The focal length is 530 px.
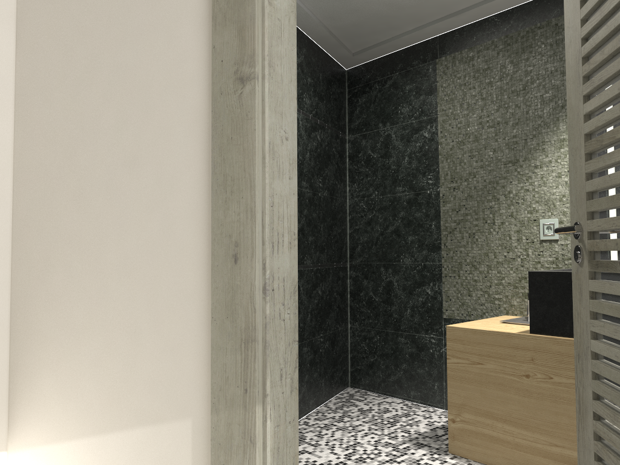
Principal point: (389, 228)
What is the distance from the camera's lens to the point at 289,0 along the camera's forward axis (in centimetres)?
140

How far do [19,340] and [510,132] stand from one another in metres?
2.90

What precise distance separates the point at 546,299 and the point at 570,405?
1.69 ft

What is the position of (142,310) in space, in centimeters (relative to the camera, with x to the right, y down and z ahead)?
(-68, 23, 146)

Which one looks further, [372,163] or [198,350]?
[372,163]

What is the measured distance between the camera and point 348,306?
15.2 feet

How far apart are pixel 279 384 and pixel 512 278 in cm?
248

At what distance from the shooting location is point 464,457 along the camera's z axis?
9.74 ft

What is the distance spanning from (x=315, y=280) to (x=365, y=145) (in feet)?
4.17

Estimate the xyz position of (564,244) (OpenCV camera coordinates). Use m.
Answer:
(1.08, 0.10, 3.27)

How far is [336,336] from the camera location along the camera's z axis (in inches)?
171

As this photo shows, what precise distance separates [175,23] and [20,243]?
0.93 meters

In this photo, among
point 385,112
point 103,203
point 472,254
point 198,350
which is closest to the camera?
point 198,350

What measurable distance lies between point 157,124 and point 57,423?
3.18ft

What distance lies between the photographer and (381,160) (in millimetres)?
4394

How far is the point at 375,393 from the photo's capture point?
14.3ft

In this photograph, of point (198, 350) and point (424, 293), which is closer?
point (198, 350)

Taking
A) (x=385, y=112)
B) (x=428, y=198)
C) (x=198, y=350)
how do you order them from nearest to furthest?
(x=198, y=350)
(x=428, y=198)
(x=385, y=112)

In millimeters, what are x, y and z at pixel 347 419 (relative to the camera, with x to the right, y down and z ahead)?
(-296, 1333, 3697)

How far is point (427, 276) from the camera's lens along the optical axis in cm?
402

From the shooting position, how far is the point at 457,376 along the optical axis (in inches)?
119

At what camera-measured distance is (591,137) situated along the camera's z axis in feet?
5.82
